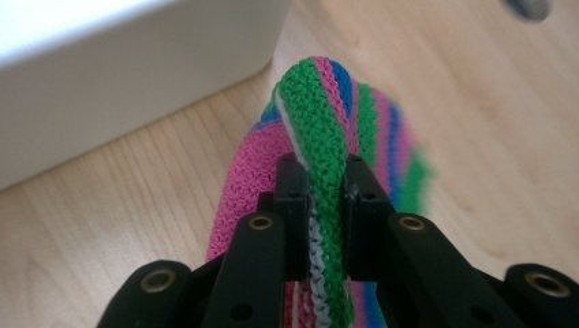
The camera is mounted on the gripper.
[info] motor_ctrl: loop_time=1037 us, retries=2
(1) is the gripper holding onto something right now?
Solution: yes, it is
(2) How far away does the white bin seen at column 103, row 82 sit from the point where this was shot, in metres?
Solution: 0.104m or so.
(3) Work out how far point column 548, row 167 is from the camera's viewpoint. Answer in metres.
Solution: About 0.214m from the camera.
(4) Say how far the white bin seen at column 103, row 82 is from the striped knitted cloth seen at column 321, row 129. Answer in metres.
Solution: They're about 0.079m apart.
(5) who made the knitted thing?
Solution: can't tell from the photo
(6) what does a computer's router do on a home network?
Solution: passes data between devices and the internet
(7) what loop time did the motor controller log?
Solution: 1037 us
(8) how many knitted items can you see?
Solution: there's one knitted item.
